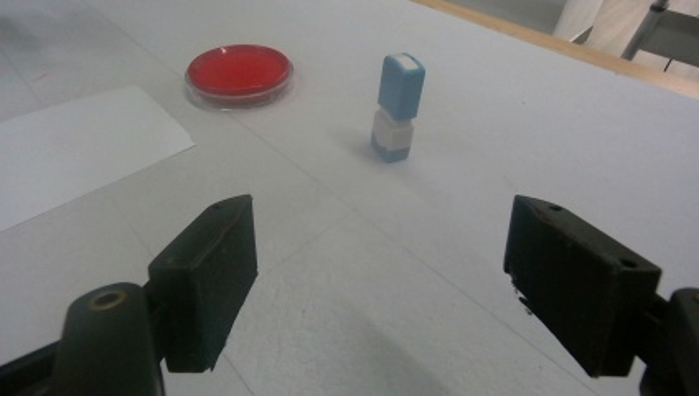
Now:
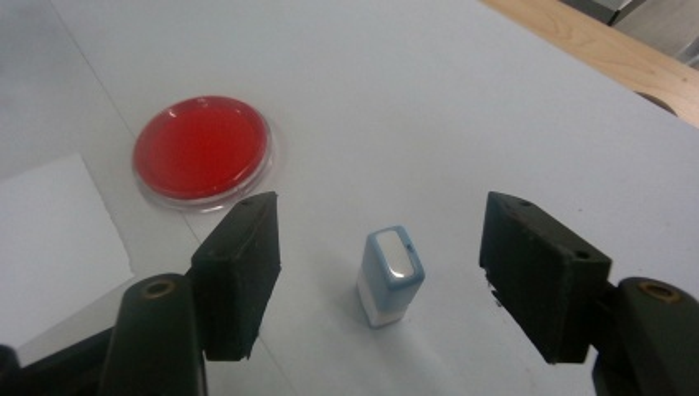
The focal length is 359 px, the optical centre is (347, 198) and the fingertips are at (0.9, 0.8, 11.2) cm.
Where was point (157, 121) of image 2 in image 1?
[205, 55]
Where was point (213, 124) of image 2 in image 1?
[247, 59]
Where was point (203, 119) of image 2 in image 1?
[240, 57]
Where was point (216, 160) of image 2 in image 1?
[253, 77]
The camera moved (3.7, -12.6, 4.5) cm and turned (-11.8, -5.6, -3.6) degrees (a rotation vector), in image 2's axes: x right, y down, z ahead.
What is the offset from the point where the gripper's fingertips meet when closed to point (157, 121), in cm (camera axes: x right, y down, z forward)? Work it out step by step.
In image 1: (205, 55)
Lens distortion: small
With the camera's turn undone = (205, 55) rotated by (11.8, 5.6, 3.6) degrees = (243, -42)
Shift in y = -42 - 121 = -163 px
Pixels from centre = -42 - 198 = -240 px
Depth = (focal length * move down - pixels from centre * move ahead) / shift = (359 * (-12.6) - (-240) * 4.5) / (-163) = (-4523.4 - (-1080)) / (-163) = -3443.4 / (-163) = 21.1 cm
Right of the camera ≈ -11.3 cm
Down from the camera ≈ -4.6 cm
Offset = (right, down, depth) - fingertips = (-11.3, -4.6, 21.1) - (0.9, 0.8, 11.2) = (-12.2, -5.4, 9.9) cm
Between the fingers? no
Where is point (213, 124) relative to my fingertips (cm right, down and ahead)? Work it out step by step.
In image 1: (247, 59)
Lens distortion: small
With the camera's turn undone = (247, 59) rotated by (11.8, 5.6, 3.6) degrees = (287, -36)
Shift in y = -36 - 124 = -160 px
Pixels from centre = -36 - 198 = -234 px
Depth = (focal length * move down - pixels from centre * move ahead) / shift = (359 * (-12.6) - (-234) * 4.5) / (-160) = (-4523.4 - (-1053)) / (-160) = -3470.4 / (-160) = 21.7 cm
Right of the camera = (x - centre x) * depth / focal length = (213 - 347) * 21.7 / 359 = -8.1 cm
Down from the camera = (y - centre y) * depth / focal length = (124 - 198) * 21.7 / 359 = -4.5 cm
Offset = (right, down, depth) - fingertips = (-8.1, -4.5, 21.7) - (0.9, 0.8, 11.2) = (-9.0, -5.3, 10.5) cm
Between the fingers? no
